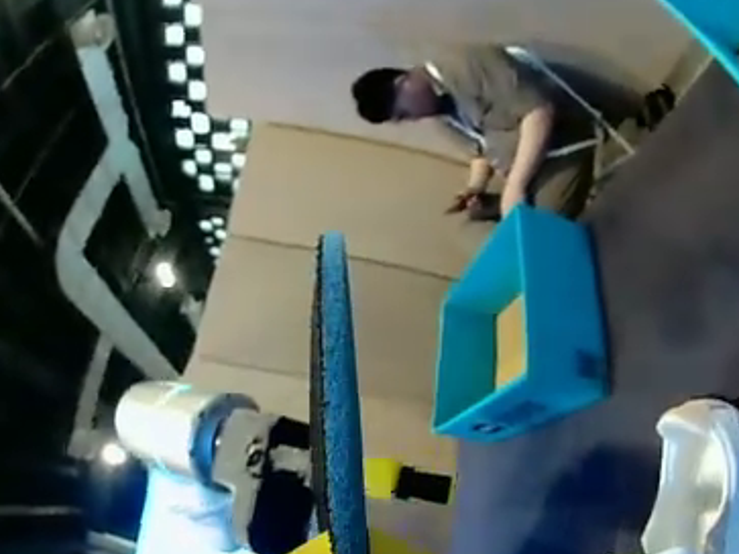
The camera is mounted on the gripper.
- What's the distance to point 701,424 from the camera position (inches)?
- 9.8 inches
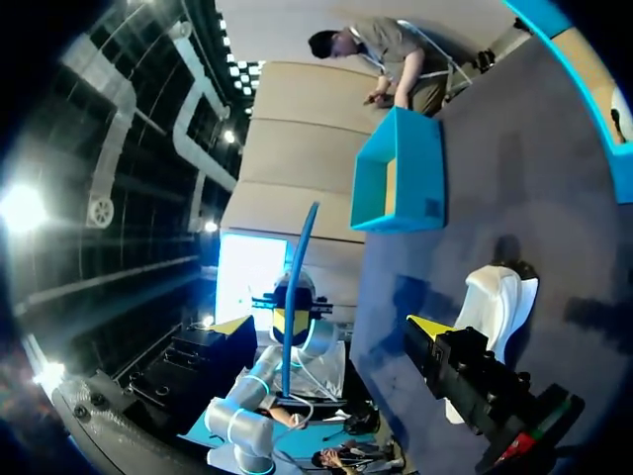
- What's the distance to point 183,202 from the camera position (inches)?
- 172.2 inches
